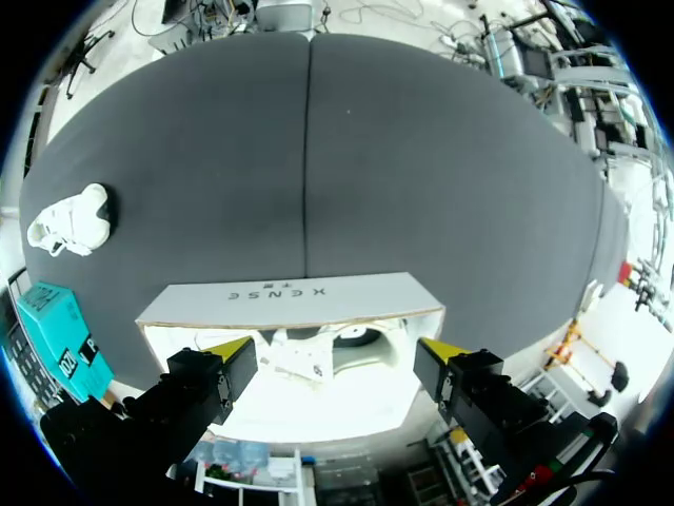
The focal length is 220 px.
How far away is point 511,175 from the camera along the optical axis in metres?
0.294

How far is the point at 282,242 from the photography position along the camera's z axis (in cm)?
28.1

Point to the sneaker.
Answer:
[73,220]

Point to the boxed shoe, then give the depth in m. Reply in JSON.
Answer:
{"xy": [317, 357], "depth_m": 0.221}

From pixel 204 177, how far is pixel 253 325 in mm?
193

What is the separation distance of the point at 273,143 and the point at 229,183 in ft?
0.243

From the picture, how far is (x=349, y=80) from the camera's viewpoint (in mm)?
219

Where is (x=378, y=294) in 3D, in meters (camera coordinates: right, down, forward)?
(0.049, 0.043, 0.263)

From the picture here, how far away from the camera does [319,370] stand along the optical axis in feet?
0.720

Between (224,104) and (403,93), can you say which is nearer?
(224,104)

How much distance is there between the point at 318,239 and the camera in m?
0.286

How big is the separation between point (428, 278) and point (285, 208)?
23.7cm

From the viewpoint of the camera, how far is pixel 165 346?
0.773 ft

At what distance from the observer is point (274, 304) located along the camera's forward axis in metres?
0.243

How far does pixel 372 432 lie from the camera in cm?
32.3

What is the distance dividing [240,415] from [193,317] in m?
0.297

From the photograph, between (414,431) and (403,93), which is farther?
(414,431)

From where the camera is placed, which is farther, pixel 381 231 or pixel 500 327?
pixel 500 327

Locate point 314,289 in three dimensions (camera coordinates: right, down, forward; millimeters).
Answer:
(-29, 38, 275)
